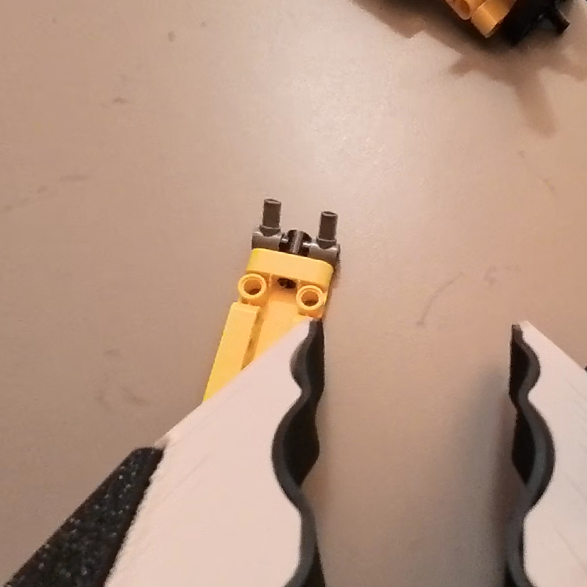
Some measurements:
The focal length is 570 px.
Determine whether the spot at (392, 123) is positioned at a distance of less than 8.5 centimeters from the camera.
Nope.
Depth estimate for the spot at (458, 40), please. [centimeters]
Roughly 20.8 centimeters.
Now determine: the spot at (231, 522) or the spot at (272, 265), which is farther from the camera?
The spot at (272, 265).
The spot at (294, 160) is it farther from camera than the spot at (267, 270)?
Yep.
